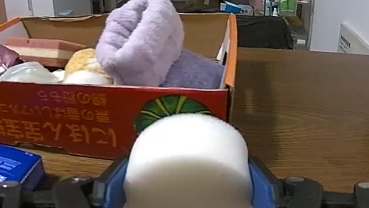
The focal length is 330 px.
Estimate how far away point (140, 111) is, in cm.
23.2
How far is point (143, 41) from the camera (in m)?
0.247
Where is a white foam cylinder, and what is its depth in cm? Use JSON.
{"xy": [188, 176], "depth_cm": 11.5}
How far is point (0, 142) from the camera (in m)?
0.273
